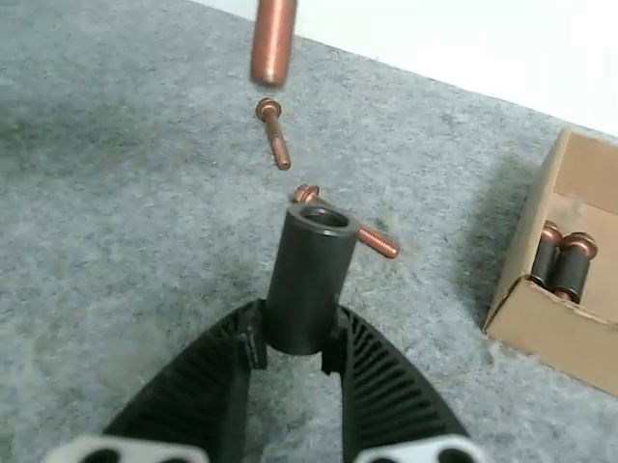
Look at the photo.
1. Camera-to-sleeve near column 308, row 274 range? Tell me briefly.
4.1 inches, roughly.
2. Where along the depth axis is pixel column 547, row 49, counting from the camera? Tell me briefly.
Approximately 15.0 inches.
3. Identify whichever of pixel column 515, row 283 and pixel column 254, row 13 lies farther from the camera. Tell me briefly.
Probably pixel column 254, row 13.
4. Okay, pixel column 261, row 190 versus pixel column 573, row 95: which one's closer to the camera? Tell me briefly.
I'd say pixel column 261, row 190.
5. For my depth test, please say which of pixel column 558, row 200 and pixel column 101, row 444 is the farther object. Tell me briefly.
Pixel column 558, row 200 is further.
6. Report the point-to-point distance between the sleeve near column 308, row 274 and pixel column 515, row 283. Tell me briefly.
Somewhere around 5.3 inches.
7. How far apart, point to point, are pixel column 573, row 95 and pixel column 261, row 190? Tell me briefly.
Straight line: 11.9 inches.
